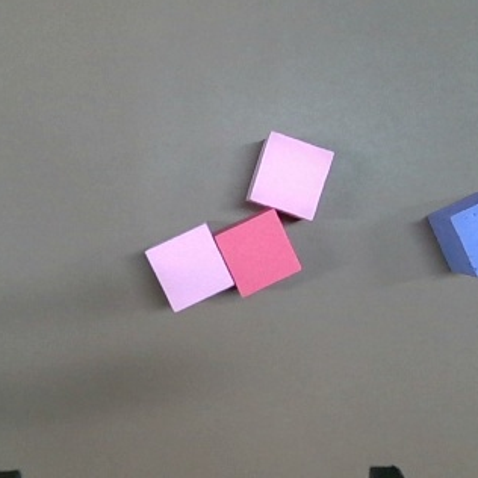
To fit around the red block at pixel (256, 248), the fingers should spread 6 cm.
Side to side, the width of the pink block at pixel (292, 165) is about 6 cm.
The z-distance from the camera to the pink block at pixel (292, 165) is 51 cm.
